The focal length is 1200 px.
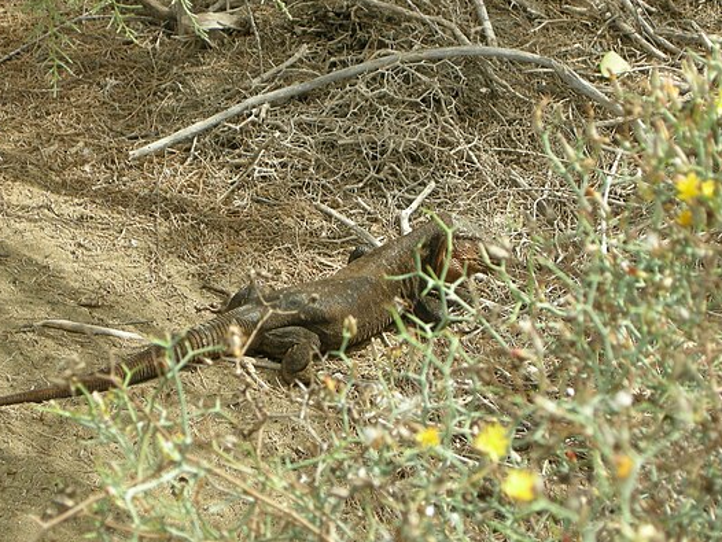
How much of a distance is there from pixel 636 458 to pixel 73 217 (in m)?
4.42

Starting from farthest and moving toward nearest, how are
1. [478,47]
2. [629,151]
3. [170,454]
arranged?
1. [478,47]
2. [629,151]
3. [170,454]

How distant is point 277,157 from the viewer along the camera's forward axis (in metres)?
6.50

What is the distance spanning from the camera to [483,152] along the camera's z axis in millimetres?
6492

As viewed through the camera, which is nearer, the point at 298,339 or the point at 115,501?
the point at 115,501

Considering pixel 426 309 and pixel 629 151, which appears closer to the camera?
pixel 629 151

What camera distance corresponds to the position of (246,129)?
260 inches

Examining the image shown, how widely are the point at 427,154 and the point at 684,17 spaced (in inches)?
72.5

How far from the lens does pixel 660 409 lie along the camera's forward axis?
2.66 metres

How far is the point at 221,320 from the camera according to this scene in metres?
5.35

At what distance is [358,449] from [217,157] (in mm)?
3435

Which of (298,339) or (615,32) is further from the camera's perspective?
(615,32)

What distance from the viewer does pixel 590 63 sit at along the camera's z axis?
266 inches

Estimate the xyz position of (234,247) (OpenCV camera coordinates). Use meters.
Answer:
(-0.64, -0.12, 6.07)

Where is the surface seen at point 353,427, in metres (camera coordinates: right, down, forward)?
(-0.03, 0.60, 4.56)

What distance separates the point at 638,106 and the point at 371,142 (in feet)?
12.3

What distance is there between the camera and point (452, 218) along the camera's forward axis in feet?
19.6

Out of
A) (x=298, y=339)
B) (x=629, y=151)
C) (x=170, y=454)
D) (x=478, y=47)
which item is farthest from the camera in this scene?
(x=478, y=47)

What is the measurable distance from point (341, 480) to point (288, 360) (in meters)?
2.43

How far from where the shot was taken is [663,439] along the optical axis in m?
2.52

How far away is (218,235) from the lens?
20.1 feet

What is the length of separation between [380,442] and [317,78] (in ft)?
14.4

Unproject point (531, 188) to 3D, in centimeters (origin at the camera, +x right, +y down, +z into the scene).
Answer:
(89, -43, 622)
